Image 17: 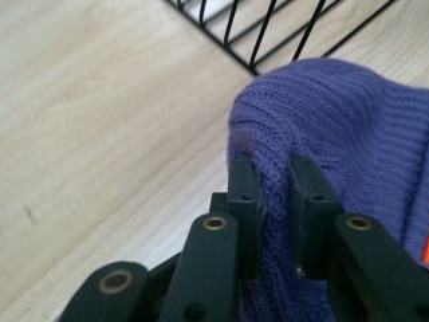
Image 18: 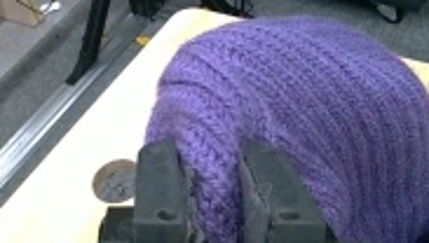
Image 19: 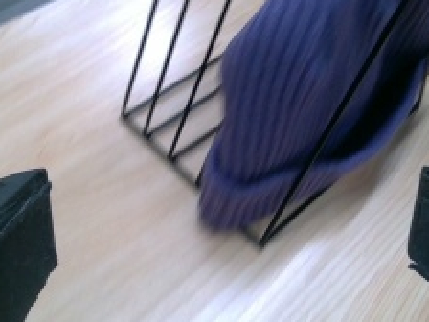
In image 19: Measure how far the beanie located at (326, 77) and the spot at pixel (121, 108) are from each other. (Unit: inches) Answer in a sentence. My estimate is 7.4 inches.
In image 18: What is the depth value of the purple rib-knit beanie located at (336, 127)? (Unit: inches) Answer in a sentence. The depth is 5.5 inches.
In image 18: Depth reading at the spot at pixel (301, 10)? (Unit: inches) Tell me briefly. 61.7 inches, roughly.
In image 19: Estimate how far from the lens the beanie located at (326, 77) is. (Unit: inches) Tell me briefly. Depth: 8.7 inches.
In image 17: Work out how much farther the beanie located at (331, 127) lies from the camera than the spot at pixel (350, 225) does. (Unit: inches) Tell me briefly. 2.4 inches, approximately.
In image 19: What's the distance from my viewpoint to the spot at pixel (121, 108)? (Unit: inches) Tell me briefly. About 13.8 inches from the camera.
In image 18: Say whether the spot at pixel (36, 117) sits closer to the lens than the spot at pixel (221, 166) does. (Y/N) N
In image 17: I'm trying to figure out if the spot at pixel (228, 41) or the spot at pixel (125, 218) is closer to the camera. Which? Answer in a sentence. The spot at pixel (125, 218) is the nearer one.
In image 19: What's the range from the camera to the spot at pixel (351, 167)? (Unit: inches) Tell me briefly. Looks like 10.7 inches.
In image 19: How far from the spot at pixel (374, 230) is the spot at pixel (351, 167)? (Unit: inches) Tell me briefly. About 1.9 inches.
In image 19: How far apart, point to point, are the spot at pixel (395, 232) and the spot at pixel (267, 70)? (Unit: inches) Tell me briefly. About 6.0 inches.
